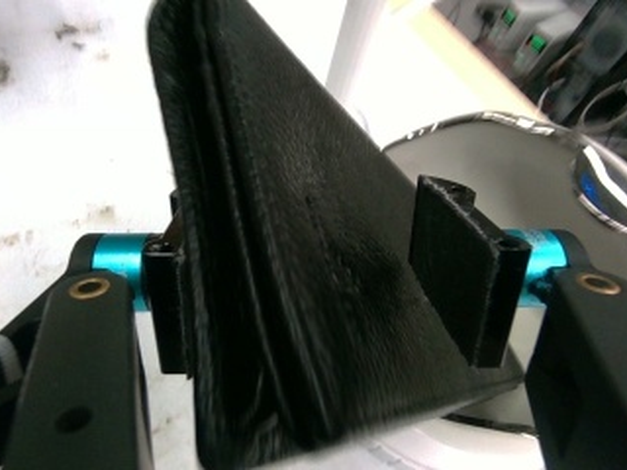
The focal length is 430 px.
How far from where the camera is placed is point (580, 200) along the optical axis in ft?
0.557

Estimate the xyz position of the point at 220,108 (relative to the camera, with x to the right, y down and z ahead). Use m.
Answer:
(-0.020, -0.027, 0.091)

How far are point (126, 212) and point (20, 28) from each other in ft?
0.647

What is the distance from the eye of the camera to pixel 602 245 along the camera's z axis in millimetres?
164

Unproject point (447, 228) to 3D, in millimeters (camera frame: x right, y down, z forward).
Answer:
(30, -2, 99)

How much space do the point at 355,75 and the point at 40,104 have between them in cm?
21.0

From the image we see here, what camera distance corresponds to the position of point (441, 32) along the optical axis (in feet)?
1.328

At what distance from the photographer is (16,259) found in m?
0.216

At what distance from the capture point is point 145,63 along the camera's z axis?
313 mm

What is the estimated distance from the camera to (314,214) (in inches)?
3.82

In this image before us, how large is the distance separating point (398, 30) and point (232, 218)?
370mm

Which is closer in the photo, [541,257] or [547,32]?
[541,257]

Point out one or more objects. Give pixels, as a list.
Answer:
- black folded leather wallet (290, 243)

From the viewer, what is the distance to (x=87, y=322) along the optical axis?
0.064 meters

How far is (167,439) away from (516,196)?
0.609ft

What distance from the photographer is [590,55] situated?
4.078 ft

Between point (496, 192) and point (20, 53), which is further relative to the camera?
point (20, 53)
